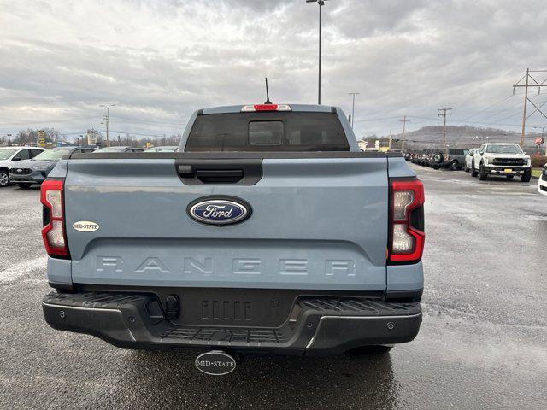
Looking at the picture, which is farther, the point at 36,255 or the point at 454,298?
the point at 36,255

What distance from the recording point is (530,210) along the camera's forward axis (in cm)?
1172

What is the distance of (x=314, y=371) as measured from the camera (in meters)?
3.10

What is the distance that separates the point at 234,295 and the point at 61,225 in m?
1.17

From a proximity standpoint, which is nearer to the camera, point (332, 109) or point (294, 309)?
point (294, 309)

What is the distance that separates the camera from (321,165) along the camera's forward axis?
7.55 ft

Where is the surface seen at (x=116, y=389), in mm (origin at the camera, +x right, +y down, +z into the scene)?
(-1124, 1320, 2861)

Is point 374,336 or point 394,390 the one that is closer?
point 374,336

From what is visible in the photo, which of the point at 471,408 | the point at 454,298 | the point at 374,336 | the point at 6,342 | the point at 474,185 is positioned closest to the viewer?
the point at 374,336

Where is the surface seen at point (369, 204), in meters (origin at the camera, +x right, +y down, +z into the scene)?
(0.55, 0.00, 2.29)

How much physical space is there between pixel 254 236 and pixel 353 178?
0.66 meters

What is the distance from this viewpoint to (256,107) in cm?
406

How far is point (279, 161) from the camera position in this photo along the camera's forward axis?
91.3 inches

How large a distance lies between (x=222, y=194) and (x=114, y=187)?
2.19 feet

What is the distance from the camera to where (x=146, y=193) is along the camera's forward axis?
2387mm

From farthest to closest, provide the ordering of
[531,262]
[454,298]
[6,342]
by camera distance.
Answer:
[531,262], [454,298], [6,342]

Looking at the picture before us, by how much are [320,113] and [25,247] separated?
5.95m

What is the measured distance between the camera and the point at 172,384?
9.61ft

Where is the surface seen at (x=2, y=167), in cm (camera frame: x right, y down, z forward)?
(-1207, -165, 1775)

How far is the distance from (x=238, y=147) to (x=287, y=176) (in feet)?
6.74

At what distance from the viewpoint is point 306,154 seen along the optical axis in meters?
2.33

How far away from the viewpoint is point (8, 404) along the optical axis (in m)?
2.67

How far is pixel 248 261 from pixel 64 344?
220 cm
